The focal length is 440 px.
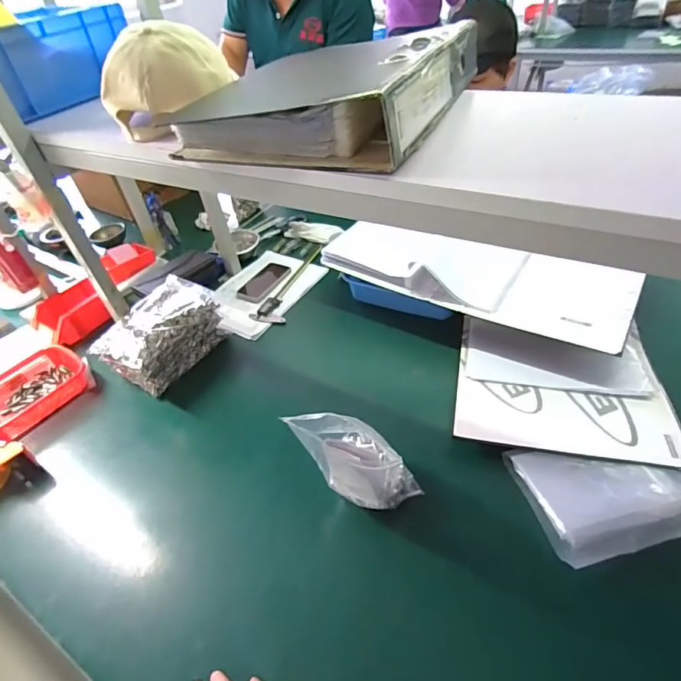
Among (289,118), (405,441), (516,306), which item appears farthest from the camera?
(516,306)

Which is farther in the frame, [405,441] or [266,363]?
[266,363]

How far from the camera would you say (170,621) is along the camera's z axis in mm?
591

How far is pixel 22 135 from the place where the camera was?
0.688 m

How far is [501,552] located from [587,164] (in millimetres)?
587

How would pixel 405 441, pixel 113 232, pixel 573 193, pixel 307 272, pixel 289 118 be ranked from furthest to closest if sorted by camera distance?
pixel 113 232
pixel 307 272
pixel 405 441
pixel 573 193
pixel 289 118

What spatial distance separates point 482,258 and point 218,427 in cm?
68.3

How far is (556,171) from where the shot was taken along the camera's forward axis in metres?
0.657

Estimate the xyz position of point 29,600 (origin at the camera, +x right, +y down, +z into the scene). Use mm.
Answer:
(-452, 378, 638)

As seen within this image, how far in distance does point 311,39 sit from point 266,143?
1002mm

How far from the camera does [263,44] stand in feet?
4.423

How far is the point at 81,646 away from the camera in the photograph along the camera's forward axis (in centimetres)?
57.9

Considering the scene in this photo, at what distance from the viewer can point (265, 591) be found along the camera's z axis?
61.6cm

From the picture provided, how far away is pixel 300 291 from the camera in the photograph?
112.1cm

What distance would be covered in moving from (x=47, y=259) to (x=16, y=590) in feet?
3.856

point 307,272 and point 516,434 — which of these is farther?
point 307,272

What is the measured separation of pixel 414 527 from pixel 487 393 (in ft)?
0.871

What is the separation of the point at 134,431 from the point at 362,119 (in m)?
0.737

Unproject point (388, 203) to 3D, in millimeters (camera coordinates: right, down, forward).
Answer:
(50, -143, 458)

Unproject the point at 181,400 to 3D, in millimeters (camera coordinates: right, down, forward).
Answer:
(-331, 125, 915)

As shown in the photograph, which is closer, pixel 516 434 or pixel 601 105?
pixel 601 105

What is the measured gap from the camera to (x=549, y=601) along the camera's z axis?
2.033 feet

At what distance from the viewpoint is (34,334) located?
3.654 feet
